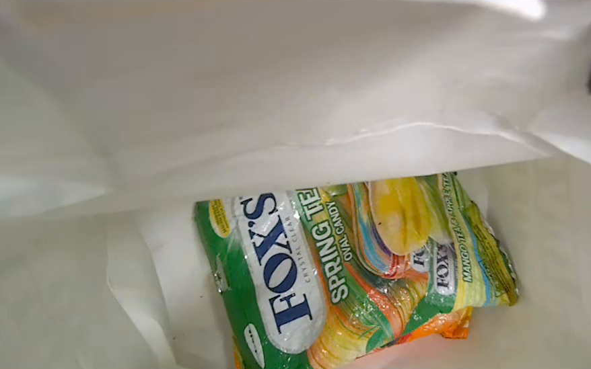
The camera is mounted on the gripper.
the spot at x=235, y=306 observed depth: 25.5 centimeters
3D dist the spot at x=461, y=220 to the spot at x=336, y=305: 8.6 centimeters
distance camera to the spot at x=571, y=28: 5.8 centimeters
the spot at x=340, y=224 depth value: 24.7 centimeters
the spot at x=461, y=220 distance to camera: 25.3 centimeters
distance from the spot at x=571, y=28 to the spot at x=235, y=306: 22.5 centimeters
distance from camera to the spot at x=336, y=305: 24.0 centimeters
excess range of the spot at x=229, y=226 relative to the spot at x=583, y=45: 19.0 centimeters
